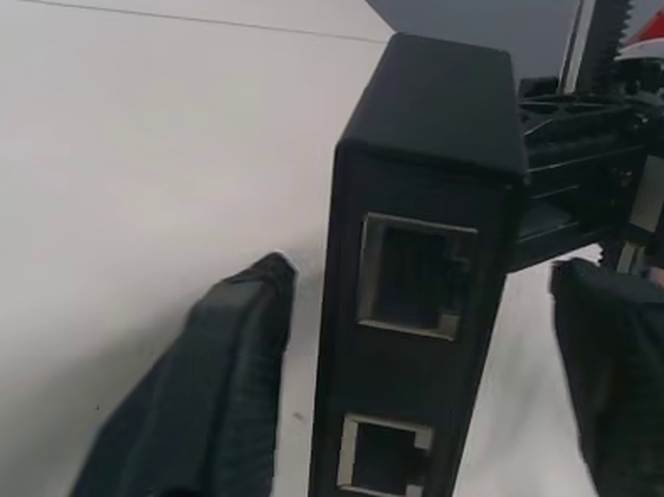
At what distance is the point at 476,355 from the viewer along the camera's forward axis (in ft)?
0.297

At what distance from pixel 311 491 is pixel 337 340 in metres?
0.031

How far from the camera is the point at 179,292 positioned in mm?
239

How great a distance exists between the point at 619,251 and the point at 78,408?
0.487 ft

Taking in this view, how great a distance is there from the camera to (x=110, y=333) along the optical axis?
210mm

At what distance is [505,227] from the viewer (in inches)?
3.24

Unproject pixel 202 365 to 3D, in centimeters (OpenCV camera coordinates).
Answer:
(-1.4, 1.2, 7.2)

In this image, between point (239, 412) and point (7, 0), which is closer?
point (239, 412)

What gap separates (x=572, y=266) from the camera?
103 millimetres

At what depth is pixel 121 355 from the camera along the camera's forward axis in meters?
0.207

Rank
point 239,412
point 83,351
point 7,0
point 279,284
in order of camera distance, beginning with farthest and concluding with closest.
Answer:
point 7,0 → point 83,351 → point 279,284 → point 239,412

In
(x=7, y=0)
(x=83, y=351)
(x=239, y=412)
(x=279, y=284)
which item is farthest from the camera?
(x=7, y=0)

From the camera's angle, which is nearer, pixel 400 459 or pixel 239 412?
pixel 239 412

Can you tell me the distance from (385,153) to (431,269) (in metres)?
0.016

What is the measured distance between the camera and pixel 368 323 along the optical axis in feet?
0.299

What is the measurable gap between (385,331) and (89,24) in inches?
11.20

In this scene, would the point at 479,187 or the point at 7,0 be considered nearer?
the point at 479,187

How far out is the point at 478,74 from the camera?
11.7 centimetres

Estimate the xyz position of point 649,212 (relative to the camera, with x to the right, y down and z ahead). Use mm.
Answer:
(73, -8, 148)

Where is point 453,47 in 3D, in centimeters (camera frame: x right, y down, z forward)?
(2.3, -3.8, 12.3)

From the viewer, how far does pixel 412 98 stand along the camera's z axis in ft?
0.332

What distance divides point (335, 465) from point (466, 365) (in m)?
0.028
